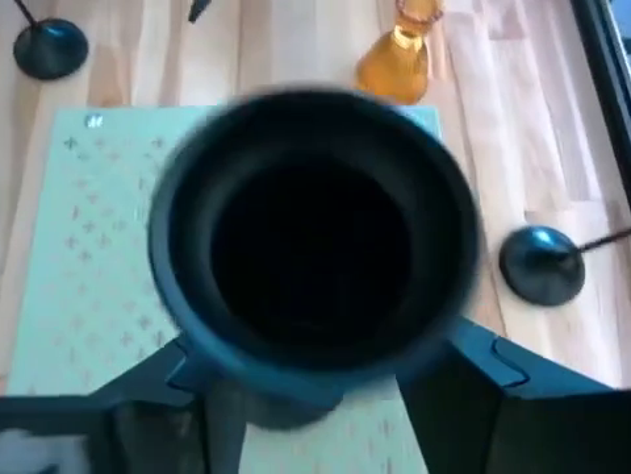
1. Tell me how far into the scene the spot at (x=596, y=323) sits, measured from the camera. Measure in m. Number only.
0.364
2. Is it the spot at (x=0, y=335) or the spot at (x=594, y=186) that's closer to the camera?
spot at (x=0, y=335)
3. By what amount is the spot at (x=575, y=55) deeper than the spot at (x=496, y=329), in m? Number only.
0.095
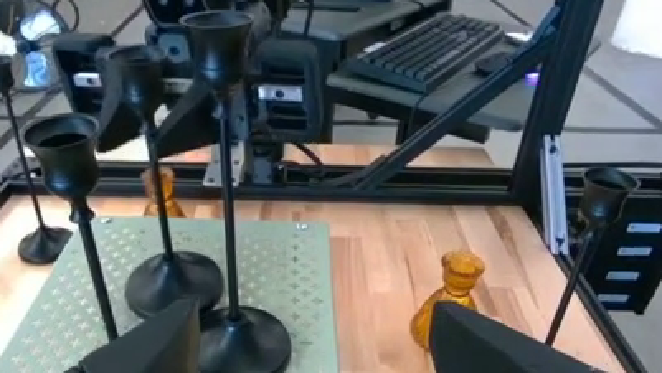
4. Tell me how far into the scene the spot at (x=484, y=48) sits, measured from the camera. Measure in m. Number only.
1.108
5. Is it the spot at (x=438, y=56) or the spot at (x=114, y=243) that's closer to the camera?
spot at (x=114, y=243)
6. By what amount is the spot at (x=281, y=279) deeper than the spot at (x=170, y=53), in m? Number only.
0.225
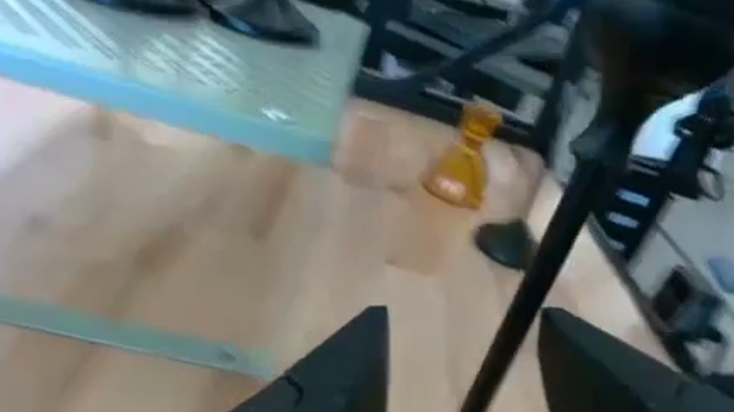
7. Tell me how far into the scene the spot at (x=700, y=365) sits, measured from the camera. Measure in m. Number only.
0.399
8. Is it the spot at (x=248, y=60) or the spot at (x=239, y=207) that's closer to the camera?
spot at (x=248, y=60)
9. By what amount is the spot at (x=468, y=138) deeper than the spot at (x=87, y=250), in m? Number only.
0.198
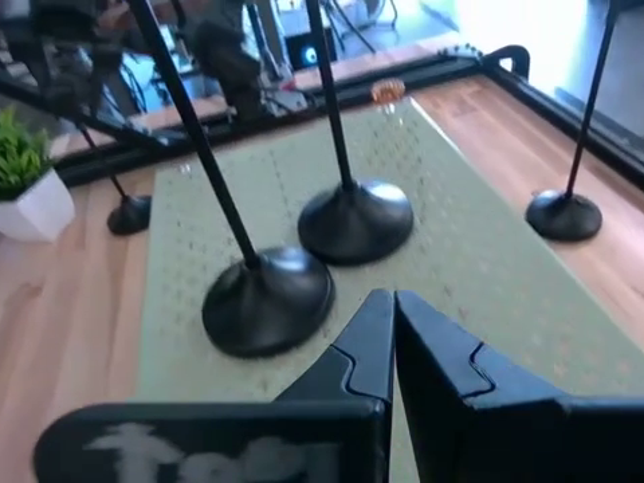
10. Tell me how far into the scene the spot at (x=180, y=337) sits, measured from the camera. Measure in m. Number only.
0.230
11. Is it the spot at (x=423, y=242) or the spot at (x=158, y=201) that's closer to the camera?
spot at (x=423, y=242)
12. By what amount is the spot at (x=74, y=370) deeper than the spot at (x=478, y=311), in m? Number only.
0.205
